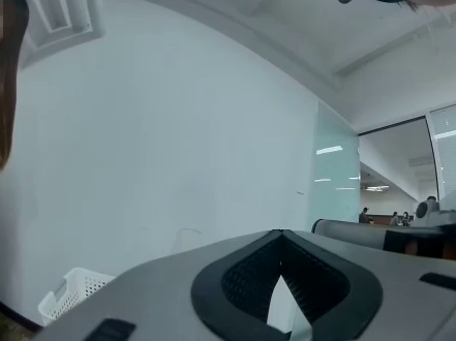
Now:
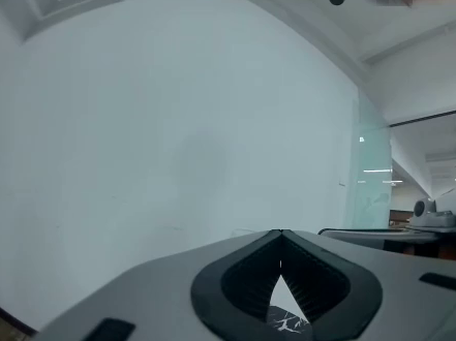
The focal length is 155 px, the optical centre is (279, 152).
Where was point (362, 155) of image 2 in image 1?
[321, 165]
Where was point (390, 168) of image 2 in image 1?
[358, 176]
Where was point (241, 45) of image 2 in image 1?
[201, 73]
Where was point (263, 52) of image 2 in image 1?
[221, 77]
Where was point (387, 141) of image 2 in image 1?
[354, 149]
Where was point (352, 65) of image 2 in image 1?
[322, 78]
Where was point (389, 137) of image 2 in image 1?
[357, 146]
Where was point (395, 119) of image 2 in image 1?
[363, 128]
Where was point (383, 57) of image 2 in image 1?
[354, 68]
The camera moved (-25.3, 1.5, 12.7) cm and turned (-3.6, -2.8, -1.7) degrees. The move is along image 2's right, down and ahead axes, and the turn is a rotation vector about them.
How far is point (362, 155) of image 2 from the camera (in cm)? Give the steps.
Match in image 1: (321, 165)
Lens distortion: too large to triangulate
Estimated depth ≈ 132.0 cm
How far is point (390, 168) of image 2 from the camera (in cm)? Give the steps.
Match in image 1: (358, 176)
Lens distortion: too large to triangulate
Estimated depth ≈ 158.8 cm
